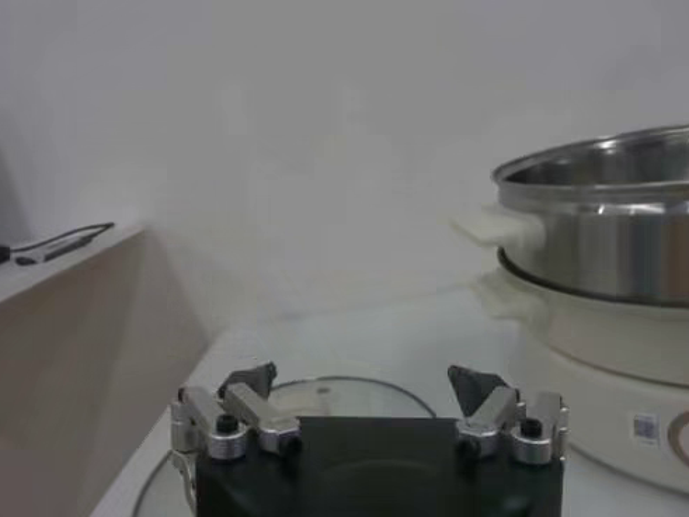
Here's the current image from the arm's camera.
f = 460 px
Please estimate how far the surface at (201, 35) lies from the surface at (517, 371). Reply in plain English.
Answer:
~24.2 inches
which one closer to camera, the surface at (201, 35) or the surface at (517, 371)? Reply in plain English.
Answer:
The surface at (517, 371) is nearer.
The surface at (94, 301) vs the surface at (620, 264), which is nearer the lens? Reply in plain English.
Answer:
It's the surface at (620, 264).
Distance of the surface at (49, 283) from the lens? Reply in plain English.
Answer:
30.9 inches.
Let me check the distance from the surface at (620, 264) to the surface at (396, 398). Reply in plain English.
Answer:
11.0 inches
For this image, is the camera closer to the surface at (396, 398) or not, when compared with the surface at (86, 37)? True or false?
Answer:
true
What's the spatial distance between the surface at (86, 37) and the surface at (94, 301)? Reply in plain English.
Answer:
I'd say 16.4 inches.
